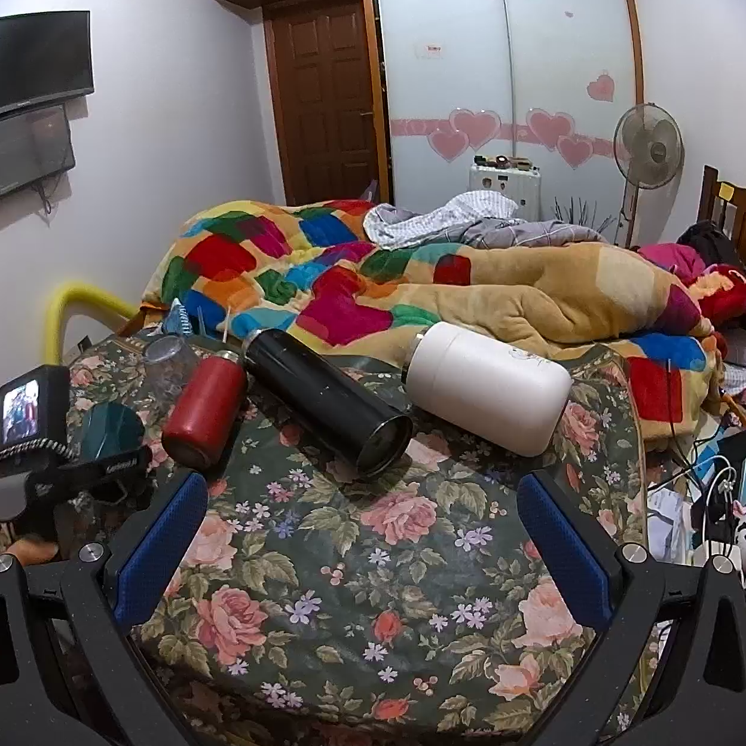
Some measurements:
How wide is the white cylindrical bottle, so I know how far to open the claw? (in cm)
8.0 centimeters
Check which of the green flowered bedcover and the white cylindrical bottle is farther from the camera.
The white cylindrical bottle
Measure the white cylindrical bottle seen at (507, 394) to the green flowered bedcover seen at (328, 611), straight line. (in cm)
21.0 centimeters
